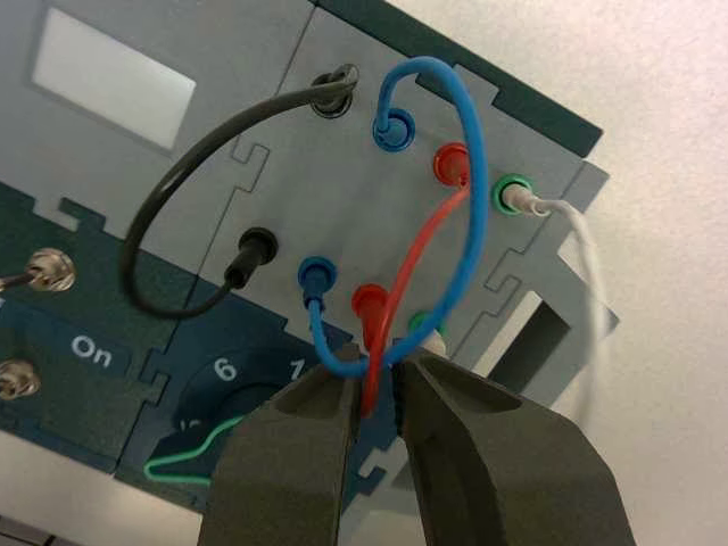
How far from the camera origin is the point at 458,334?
186 mm

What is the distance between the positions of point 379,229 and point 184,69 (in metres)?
0.082

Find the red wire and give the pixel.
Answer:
(414, 256)

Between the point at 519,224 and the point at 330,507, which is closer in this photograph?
the point at 330,507

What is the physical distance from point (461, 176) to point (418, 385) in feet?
0.260

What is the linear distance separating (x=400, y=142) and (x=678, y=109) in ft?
0.553

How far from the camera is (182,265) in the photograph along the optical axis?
0.176 m

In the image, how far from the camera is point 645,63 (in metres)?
0.233

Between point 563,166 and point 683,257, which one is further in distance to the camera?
point 683,257

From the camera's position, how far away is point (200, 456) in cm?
18.3

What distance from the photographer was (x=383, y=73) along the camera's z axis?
15.2 cm

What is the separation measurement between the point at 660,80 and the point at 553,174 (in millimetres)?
122

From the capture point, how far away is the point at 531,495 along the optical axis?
0.071 metres

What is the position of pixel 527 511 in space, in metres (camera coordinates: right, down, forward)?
(0.024, 0.035, 0.071)

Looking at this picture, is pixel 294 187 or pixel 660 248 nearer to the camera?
pixel 294 187

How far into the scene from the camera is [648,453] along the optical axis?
1.036 ft

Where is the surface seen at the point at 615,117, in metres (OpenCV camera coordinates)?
(0.124, -0.077, 0.241)

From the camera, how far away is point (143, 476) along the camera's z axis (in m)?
0.211
